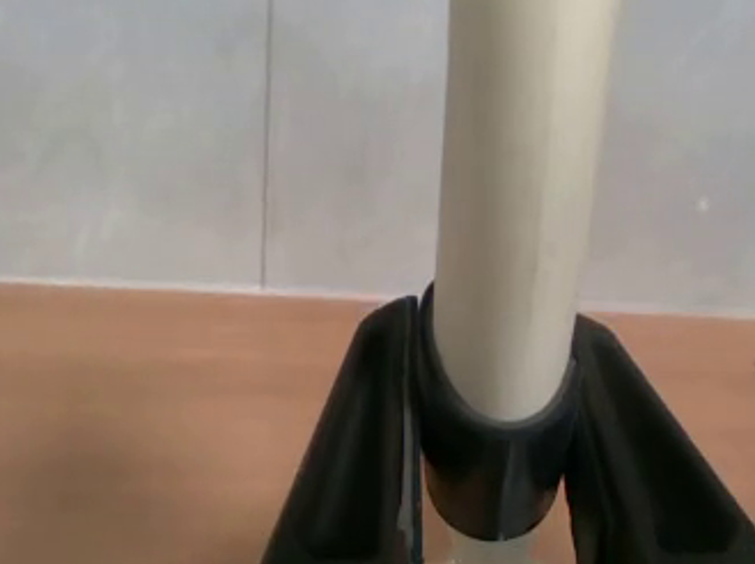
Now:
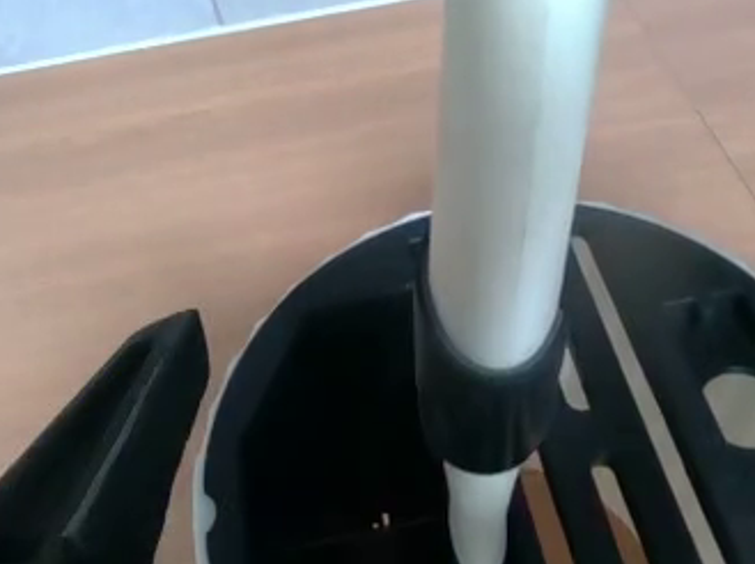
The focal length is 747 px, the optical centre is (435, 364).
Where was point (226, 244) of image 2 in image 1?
[240, 483]
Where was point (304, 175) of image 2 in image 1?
hidden
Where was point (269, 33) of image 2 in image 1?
[299, 304]
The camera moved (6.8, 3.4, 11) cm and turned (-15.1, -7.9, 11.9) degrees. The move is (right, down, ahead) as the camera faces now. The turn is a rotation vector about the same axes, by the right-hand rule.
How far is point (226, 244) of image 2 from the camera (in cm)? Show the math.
In image 1: (240, 483)
Lens distortion: small
Without the rotation = (240, 483) rotated by (15.1, 7.9, -11.9) degrees = (356, 311)
Shift in x = 356 - 226 = 130 px
Pixels from centre = 356 - 435 = -79 px
Depth = (focal length * move right - pixels from centre * move ahead) / shift = (747 * 6.8 - (-79) * 11) / 130 = (5079.6 - (-869)) / 130 = 5948.6 / 130 = 45.8 cm
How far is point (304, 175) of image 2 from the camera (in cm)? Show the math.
In image 1: hidden, so can't triangulate
Depth ≈ 49.0 cm
